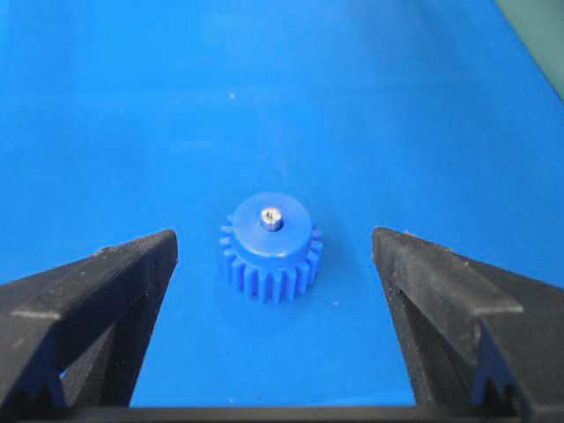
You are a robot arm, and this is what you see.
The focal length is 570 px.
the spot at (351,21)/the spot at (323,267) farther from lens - the spot at (351,21)
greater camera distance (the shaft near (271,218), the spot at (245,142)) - the spot at (245,142)
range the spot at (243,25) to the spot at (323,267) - 29 centimeters
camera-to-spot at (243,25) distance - 56 centimeters
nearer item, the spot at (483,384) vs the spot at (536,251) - the spot at (483,384)
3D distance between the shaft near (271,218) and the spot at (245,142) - 13 centimeters
